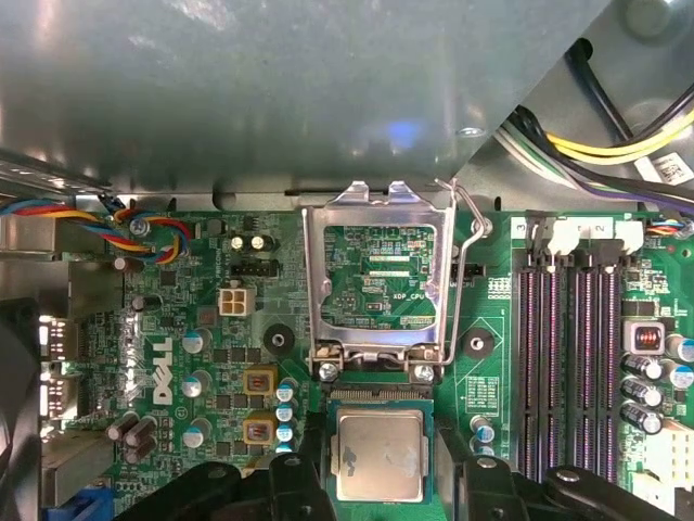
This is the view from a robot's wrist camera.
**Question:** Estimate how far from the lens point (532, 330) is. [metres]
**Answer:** 0.15 m

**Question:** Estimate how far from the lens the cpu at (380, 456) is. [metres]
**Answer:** 0.15 m

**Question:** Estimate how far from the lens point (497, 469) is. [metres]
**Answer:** 0.11 m

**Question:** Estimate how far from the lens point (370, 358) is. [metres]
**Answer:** 0.16 m

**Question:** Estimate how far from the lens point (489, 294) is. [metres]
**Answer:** 0.16 m

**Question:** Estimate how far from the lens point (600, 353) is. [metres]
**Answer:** 0.15 m

